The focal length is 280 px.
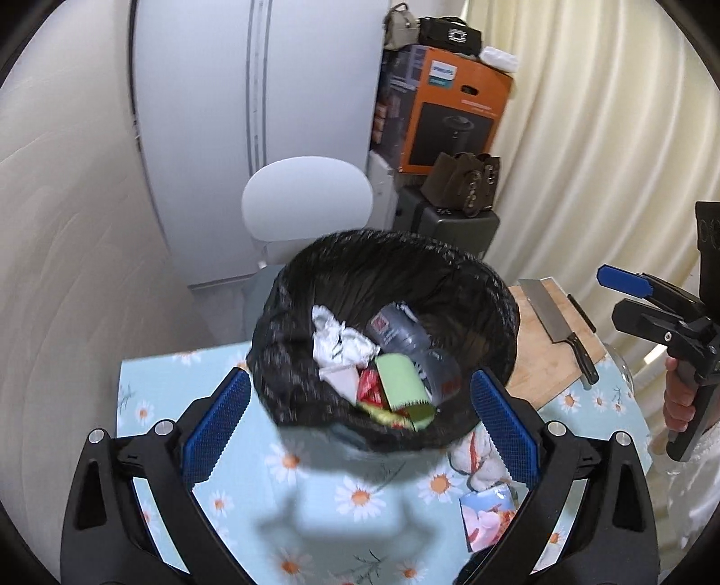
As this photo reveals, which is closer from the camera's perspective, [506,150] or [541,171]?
[541,171]

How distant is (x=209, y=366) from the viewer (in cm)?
36.4

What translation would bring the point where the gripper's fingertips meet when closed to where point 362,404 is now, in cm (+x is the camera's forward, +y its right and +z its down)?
(13.7, 0.3, 7.9)

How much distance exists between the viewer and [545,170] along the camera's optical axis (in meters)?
0.799

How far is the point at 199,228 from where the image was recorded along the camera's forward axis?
1.117 m

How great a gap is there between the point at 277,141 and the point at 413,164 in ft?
1.830

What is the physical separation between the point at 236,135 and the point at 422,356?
1059mm

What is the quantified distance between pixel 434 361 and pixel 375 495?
187 millimetres

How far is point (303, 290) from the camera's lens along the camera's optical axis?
0.984ft

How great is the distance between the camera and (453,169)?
2.831 feet

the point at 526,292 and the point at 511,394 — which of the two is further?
the point at 526,292

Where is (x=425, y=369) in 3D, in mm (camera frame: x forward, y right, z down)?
(318, 78, 92)

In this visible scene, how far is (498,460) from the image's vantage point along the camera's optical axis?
266mm

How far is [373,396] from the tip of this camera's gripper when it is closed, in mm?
170

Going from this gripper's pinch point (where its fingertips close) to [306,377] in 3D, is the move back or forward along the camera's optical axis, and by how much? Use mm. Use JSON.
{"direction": "forward", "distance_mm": 50}

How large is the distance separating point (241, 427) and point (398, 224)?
1.035 meters

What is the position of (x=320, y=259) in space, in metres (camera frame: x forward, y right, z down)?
(0.304, -0.043, -0.036)

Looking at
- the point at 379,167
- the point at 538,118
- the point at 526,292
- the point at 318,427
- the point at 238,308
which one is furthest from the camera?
the point at 238,308

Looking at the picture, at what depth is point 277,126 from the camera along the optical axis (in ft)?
3.050

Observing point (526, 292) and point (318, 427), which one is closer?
point (318, 427)

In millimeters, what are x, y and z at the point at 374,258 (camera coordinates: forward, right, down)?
(347, 19, -43)

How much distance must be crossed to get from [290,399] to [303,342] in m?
0.047

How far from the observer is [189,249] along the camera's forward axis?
3.836ft

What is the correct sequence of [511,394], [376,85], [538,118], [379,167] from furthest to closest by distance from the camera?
1. [379,167]
2. [376,85]
3. [538,118]
4. [511,394]

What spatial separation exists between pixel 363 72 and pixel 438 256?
3.303 feet

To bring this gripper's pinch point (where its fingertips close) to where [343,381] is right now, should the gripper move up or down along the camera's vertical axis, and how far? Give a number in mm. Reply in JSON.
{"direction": "down", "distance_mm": 62}

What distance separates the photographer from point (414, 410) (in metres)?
0.263
